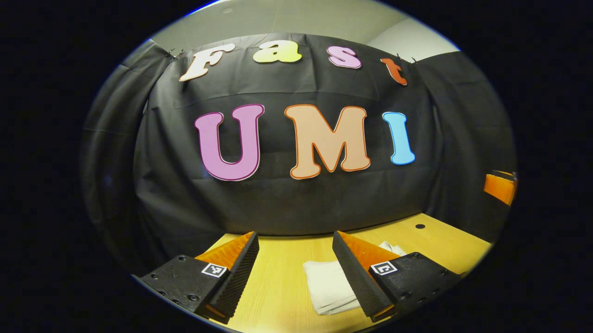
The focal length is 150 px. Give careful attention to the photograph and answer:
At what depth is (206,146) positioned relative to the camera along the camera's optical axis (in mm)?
512

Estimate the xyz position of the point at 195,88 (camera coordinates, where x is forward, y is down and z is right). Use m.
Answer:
(0.446, -0.413, -0.453)

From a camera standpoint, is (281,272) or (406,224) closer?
(281,272)

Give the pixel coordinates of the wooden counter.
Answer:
(282,286)

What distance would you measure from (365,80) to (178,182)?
1.061 metres

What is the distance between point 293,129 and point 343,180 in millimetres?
305

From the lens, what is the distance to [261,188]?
1.894 feet

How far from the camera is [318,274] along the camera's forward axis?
394 millimetres

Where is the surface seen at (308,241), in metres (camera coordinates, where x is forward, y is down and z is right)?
(0.645, 0.397, 0.055)

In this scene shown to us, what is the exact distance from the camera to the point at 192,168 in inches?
20.59

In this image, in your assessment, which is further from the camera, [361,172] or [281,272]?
[361,172]

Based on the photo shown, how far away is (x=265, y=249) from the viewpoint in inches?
23.21

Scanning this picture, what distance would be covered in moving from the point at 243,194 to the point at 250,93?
1.546ft

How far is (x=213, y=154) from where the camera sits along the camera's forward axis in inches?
20.64

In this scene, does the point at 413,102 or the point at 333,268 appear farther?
the point at 413,102

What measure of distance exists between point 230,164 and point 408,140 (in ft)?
2.757

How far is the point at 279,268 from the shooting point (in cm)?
45.0

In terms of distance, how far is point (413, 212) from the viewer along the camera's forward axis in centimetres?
65.0
